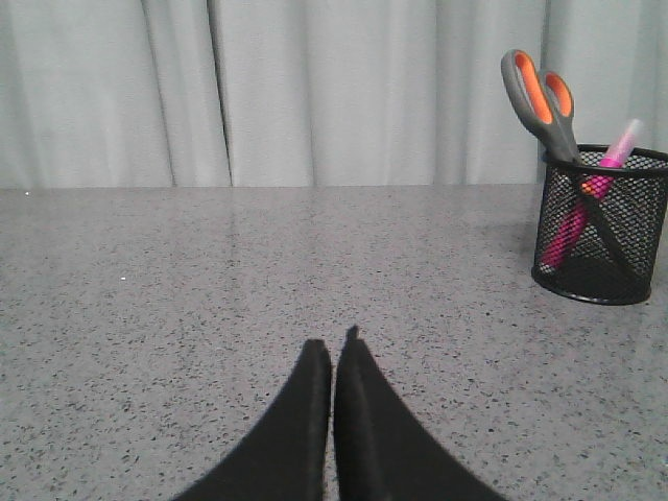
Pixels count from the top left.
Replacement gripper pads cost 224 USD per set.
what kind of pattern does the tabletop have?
fine grey speckles
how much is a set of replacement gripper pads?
224 USD
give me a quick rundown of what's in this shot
A black mesh cup holding orange-and-grey-handled scissors and a pink pen or marker sits at the right of a speckled grey surface, with a pale curtain behind and dark gripper tips at the bottom.
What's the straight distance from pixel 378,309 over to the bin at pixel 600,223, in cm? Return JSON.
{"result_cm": 16.3}
